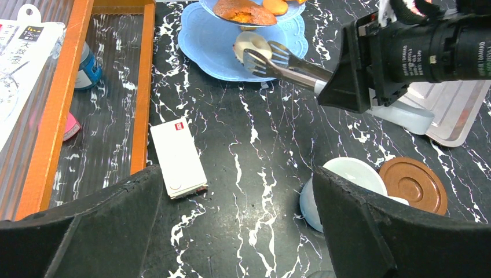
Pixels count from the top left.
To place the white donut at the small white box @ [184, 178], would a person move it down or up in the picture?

down

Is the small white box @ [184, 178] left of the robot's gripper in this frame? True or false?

True.

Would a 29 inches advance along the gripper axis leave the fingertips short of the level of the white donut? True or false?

False.

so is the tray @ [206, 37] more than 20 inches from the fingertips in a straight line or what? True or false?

False.

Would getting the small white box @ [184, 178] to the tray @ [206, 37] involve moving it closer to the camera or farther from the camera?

farther

